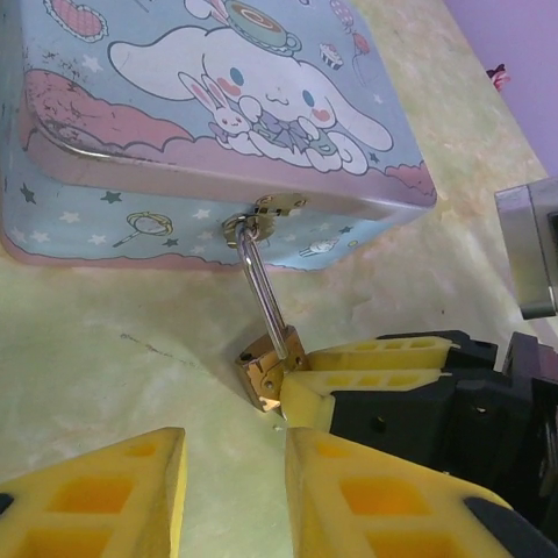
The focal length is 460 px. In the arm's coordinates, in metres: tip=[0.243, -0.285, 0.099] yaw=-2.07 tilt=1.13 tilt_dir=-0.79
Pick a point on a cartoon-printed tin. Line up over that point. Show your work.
Cartoon-printed tin: at (154, 115)
Spot straight below the gripper: (106, 470)
Offset right in the picture ≈ -0.025 m, after correcting for the viewing angle (in raw pixels, the point is right of the landing spot)
Offset up in the picture ≈ 0.087 m
Picture right, in the arm's axes = (cos(yaw), sin(yaw)) = (cos(-2.07), sin(-2.07)) = (-0.479, -0.878)
Picture up, in the arm's axes = (-sin(yaw), cos(yaw)) = (0.878, -0.479)
Move = offset right * picture right + offset up * picture up = -0.025 * (-0.479, -0.878) + 0.087 * (0.878, -0.479) = (0.088, -0.020) m
New position = tip + move = (0.243, -0.285) + (0.088, -0.020) = (0.331, -0.305) m
Length of the move = sqrt(0.088^2 + (-0.020)^2) = 0.090 m
Lined up before moving (within 0.02 m)? 0.090 >= 0.02, so no
